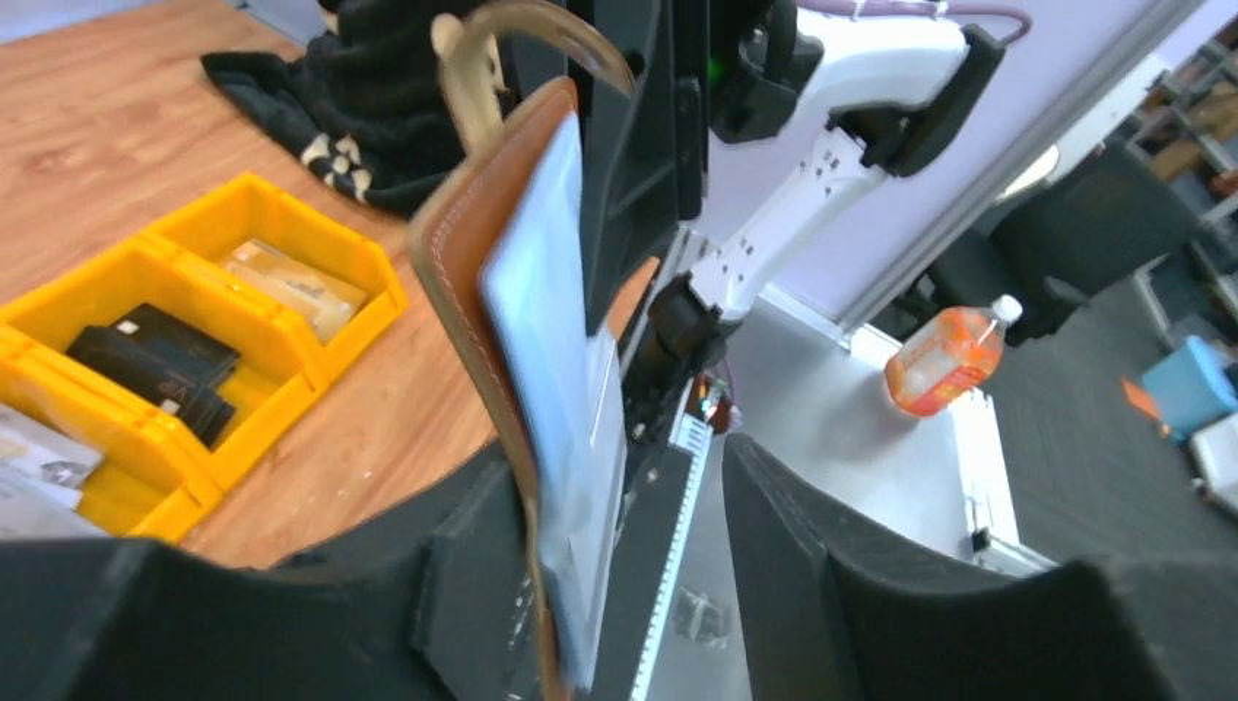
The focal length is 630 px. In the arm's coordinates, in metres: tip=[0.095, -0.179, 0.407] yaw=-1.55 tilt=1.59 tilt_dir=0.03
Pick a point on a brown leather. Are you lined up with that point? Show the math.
Brown leather: at (457, 227)
Going straight down, the gripper lands: below the picture
Error right in the picture ≈ -0.049 m
Error up in the picture ≈ -0.007 m, ignoring height (the point only appears above the landing spot because of the viewpoint)
Picture right, in the arm's axes = (cos(yaw), sin(yaw)) = (cos(-1.55), sin(-1.55)) = (0.021, -1.000)
Picture up, in the arm's axes = (-sin(yaw), cos(yaw)) = (1.000, 0.021)
Move = error right × picture right + error up × picture up = -0.049 × (0.021, -1.000) + (-0.007) × (1.000, 0.021) = (-0.008, 0.049) m
Goal = tip + move = (0.095, -0.179) + (-0.008, 0.049) = (0.087, -0.130) m
Length of the move = √((-0.008)² + 0.049²) = 0.050 m
Lined up (within 0.02 m)? 0.050 ≥ 0.02, so no
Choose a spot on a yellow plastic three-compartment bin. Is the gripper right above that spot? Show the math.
Yellow plastic three-compartment bin: at (161, 481)
Going straight down, the gripper lands: below the picture
Error right in the picture ≈ -0.202 m
Error up in the picture ≈ 0.134 m
Picture right, in the arm's axes = (cos(yaw), sin(yaw)) = (cos(-1.55), sin(-1.55)) = (0.021, -1.000)
Picture up, in the arm's axes = (-sin(yaw), cos(yaw)) = (1.000, 0.021)
Move = error right × picture right + error up × picture up = -0.202 × (0.021, -1.000) + 0.134 × (1.000, 0.021) = (0.130, 0.205) m
Goal = tip + move = (0.095, -0.179) + (0.130, 0.205) = (0.225, 0.026) m
Length of the move = √(0.130² + 0.205²) = 0.243 m
Lined up (within 0.02 m)? 0.243 ≥ 0.02, so no
